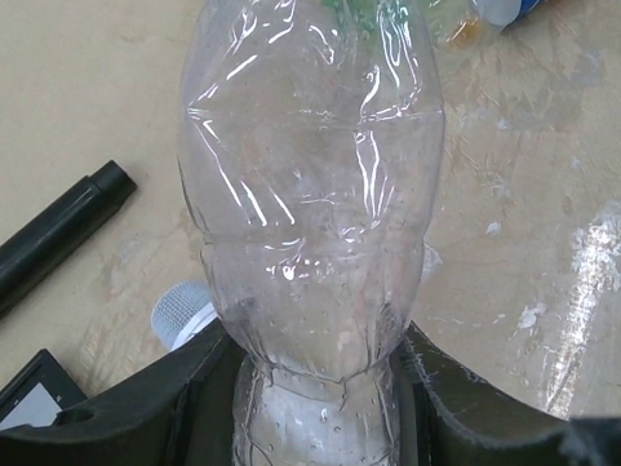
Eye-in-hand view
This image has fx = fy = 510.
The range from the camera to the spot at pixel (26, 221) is 40 cm.
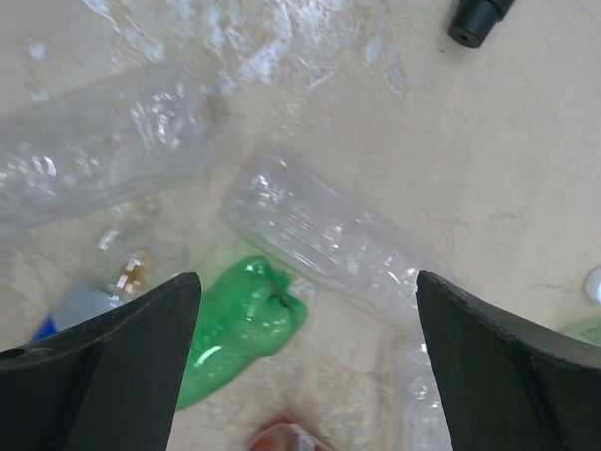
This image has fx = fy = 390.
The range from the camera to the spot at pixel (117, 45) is 24 cm.
